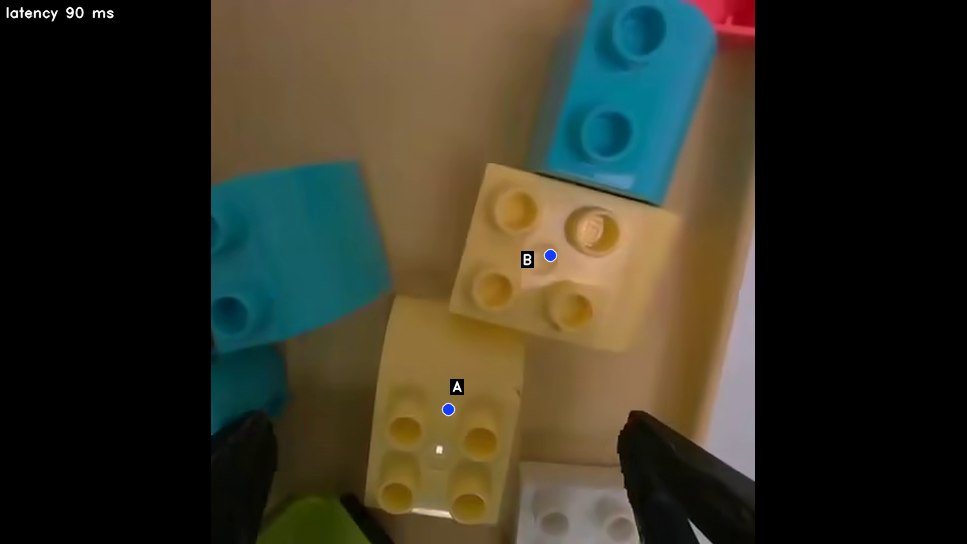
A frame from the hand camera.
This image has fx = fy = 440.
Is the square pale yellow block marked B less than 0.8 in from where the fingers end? No.
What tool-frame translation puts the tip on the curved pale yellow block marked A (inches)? 0.1 to the right; 0.1 up; 0.3 forward
